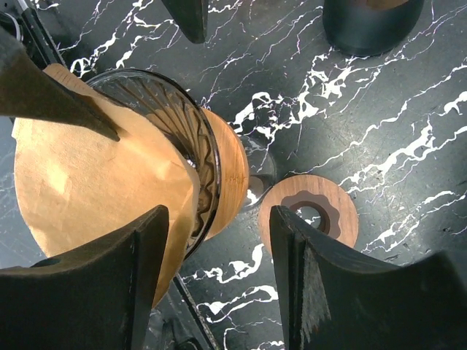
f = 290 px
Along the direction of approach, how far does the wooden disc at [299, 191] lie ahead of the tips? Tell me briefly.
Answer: The gripper's remaining advance to be level with the wooden disc at [299, 191] is 3.6 in.
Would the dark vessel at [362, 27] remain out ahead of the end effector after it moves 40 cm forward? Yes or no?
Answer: No.
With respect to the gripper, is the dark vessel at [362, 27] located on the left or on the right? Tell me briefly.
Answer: To grasp the dark vessel at [362, 27], the jaws have to slide right.
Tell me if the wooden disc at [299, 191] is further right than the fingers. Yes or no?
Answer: Yes.
